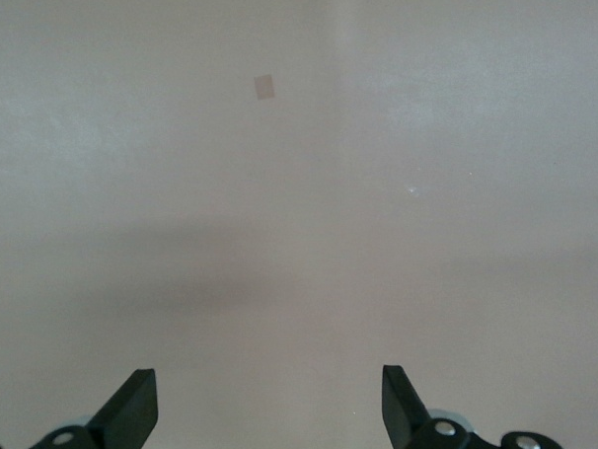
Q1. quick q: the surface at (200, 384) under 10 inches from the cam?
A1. No.

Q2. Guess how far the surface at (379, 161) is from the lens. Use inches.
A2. The surface at (379, 161) sits about 20.7 inches away.

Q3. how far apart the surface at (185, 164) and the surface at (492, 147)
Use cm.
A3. I'd say 42.2 centimeters.

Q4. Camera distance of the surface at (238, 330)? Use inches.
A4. Around 22.8 inches.

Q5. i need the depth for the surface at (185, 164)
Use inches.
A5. The depth is 20.9 inches.

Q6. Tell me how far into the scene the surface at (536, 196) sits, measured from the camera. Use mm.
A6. 529 millimeters from the camera.

